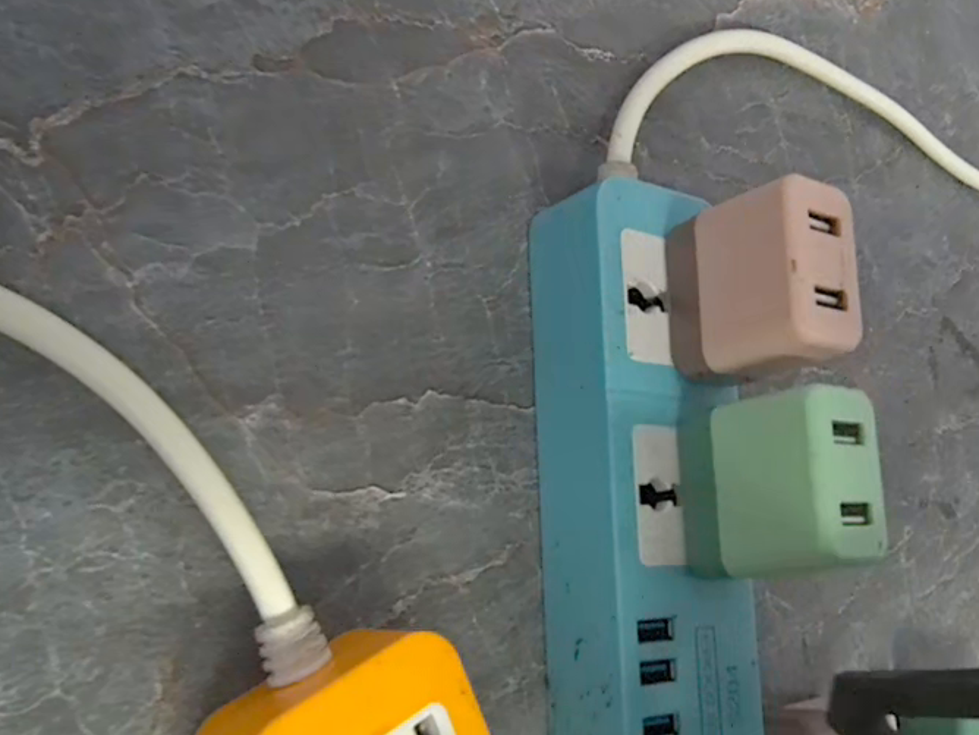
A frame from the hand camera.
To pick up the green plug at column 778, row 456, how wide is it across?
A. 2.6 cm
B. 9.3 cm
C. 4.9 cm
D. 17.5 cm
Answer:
C
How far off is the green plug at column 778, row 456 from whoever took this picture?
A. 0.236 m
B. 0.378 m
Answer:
A
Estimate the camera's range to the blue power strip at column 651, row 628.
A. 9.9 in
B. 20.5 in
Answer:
A
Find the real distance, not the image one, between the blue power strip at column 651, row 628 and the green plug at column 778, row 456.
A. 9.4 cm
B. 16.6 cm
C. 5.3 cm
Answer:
C
